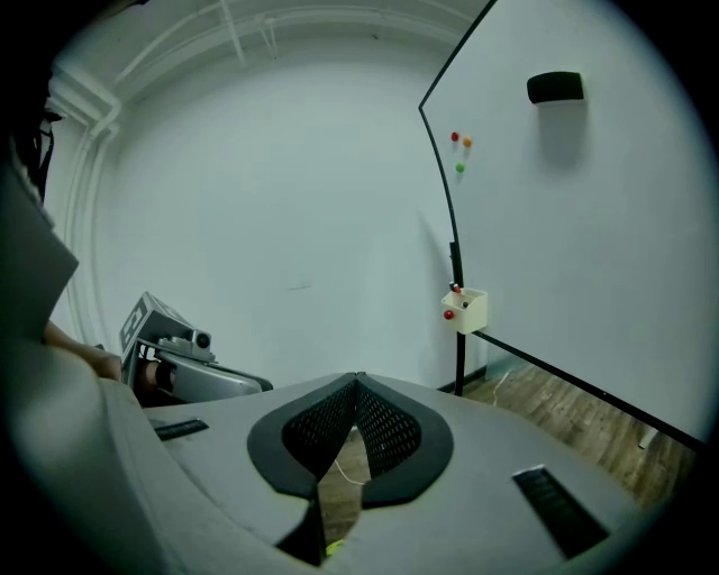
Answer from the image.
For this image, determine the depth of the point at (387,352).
101.2 cm
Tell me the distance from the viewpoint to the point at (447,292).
104.7 cm
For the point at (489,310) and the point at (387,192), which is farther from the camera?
The point at (387,192)
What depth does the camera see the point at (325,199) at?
84.5 cm
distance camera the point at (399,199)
91.9 cm
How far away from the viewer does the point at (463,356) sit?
62.2 cm
